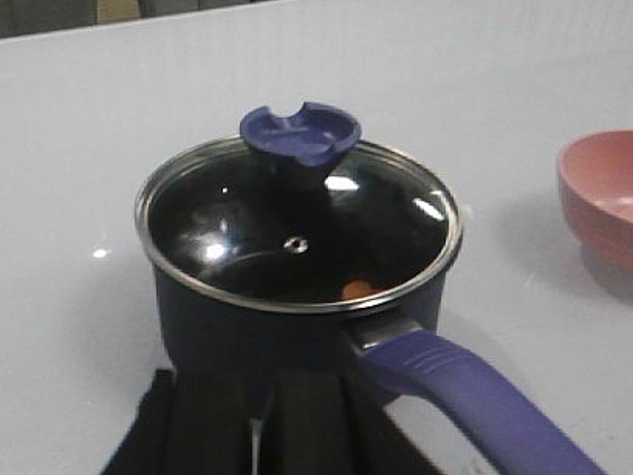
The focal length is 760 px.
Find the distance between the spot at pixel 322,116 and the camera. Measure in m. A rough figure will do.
0.39 m.
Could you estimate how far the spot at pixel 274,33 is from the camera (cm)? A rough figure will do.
86 cm.
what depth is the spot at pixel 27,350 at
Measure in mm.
433 mm.
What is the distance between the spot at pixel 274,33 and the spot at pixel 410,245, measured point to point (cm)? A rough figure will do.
54 cm.
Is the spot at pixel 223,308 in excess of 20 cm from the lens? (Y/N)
Y.
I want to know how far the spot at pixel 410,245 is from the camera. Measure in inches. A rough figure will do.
15 in.
